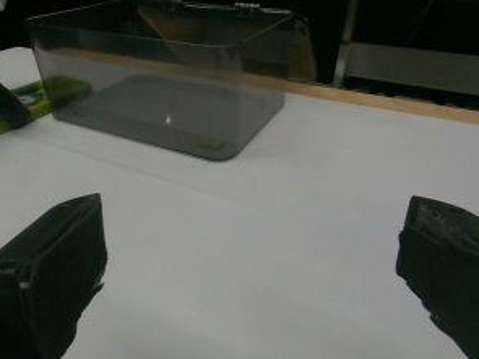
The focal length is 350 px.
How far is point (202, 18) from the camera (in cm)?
42.2
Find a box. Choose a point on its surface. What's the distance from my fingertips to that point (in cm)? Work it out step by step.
Where the fingertips would meet: at (243, 215), depth ≈ 11.2 cm
Box: at (181, 62), depth ≈ 27.0 cm
Forward = object depth − fingertip depth = 27.0 − 11.2 = 15.8 cm
Right of the fingertips ≈ -3.5 cm
Down from the fingertips ≈ -10.7 cm
Straight-line distance = √(forward² + right² + down²) = √(15.8² + (-3.5)² + (-10.7)²) = 19.4 cm
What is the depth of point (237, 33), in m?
0.41
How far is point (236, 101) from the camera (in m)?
0.28
